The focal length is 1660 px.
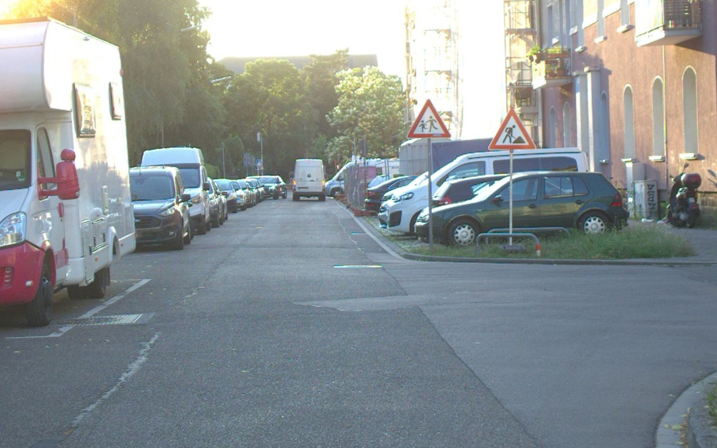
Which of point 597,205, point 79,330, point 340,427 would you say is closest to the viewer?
point 340,427

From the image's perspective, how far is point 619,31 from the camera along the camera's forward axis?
48694mm

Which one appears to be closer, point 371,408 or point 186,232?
point 371,408

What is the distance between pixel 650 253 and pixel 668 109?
15152 millimetres

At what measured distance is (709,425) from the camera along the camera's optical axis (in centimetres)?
958

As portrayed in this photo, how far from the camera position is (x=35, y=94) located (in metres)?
16.4

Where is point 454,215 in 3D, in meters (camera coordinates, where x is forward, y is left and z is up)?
(31.84, -1.84, 0.16)

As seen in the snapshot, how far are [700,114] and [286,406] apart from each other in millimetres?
27908

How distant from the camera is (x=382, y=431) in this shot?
998 centimetres

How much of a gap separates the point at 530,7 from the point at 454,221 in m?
29.2

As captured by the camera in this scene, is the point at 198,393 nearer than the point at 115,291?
Yes

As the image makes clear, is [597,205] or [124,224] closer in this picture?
[124,224]

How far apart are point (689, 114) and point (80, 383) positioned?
27985mm

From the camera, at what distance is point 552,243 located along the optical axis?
30962 millimetres

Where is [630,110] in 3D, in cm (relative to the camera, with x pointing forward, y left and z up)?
(4649, -759, 314)

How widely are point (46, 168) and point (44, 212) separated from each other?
73 cm

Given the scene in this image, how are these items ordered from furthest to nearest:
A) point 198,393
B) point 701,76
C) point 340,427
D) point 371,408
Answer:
point 701,76
point 198,393
point 371,408
point 340,427

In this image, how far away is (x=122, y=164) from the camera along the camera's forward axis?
20.8 meters

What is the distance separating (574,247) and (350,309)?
38.4 ft

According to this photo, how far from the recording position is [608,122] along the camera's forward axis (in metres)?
48.7

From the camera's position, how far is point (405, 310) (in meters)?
18.4

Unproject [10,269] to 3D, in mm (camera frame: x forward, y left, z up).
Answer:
(15860, 3324, -432)

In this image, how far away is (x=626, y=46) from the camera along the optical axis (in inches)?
1834
